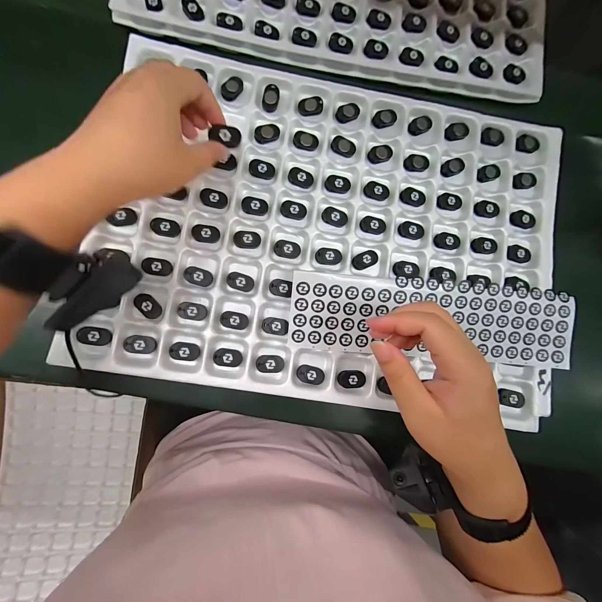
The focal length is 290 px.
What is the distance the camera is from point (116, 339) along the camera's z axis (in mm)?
287

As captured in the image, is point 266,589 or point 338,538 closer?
point 266,589

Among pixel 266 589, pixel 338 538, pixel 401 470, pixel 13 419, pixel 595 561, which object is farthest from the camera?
pixel 13 419

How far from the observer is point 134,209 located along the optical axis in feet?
0.992

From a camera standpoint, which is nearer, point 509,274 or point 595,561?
point 509,274

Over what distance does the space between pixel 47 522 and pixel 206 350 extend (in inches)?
30.73

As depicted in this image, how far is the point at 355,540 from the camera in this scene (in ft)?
0.730

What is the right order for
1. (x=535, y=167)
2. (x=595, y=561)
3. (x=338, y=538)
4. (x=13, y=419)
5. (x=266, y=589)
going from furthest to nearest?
1. (x=13, y=419)
2. (x=595, y=561)
3. (x=535, y=167)
4. (x=338, y=538)
5. (x=266, y=589)

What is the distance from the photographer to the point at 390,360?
0.194 meters

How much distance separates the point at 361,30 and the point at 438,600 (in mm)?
549

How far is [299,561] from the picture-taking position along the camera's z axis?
20.1cm

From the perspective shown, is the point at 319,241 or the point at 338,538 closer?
the point at 338,538

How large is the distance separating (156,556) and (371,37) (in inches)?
20.80

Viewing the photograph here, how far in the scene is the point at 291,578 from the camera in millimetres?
192

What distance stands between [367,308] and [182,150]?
0.213 m

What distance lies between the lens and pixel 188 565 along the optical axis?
0.176 metres

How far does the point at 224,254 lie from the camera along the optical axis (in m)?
0.302

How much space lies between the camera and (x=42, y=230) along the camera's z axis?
0.170 m

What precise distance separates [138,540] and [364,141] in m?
0.414

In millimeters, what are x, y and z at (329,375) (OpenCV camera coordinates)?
(30, 78, 301)

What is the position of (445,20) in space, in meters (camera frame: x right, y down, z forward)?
(0.177, -0.345, 0.352)

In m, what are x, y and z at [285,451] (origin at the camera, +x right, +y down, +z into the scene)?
(-0.018, 0.174, 0.332)

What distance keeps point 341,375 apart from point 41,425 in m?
0.793
